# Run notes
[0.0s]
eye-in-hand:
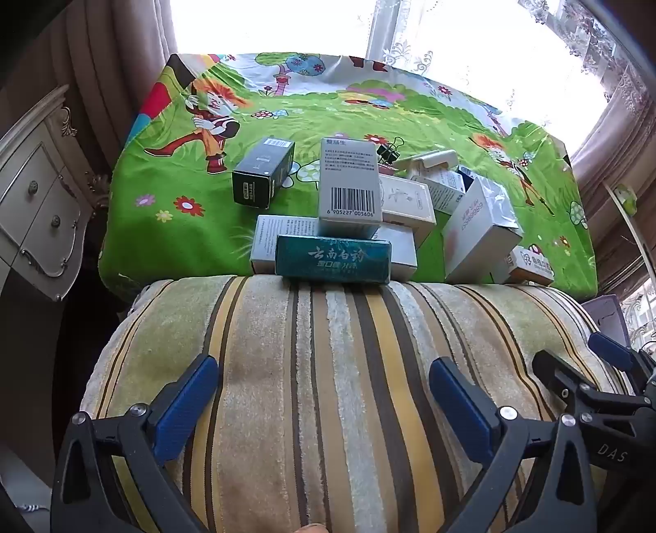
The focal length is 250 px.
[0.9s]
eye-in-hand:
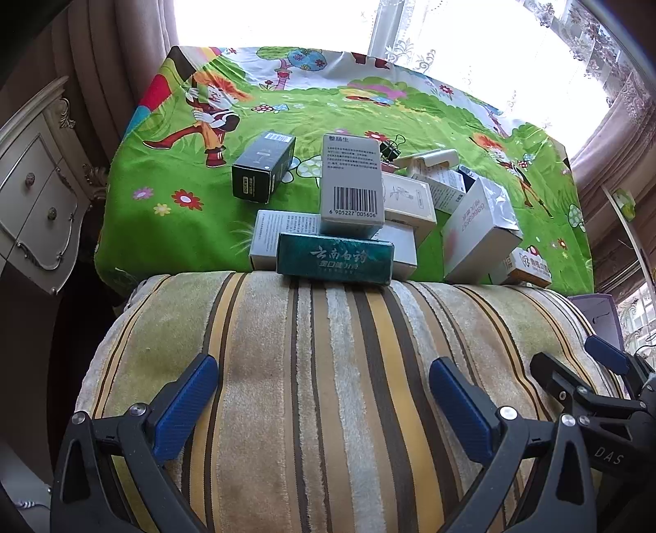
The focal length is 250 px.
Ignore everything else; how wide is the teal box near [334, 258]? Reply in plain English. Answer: It measures about 2.6 centimeters.
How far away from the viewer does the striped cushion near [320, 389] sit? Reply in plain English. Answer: Depth: 10.3 centimeters.
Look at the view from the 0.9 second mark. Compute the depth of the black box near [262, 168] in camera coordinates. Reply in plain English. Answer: Close to 20.4 centimeters.
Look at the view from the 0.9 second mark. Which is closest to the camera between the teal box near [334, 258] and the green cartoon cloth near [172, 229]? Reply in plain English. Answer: The teal box, I think.
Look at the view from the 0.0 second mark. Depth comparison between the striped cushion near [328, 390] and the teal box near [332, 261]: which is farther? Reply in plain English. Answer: I'd go with the teal box.
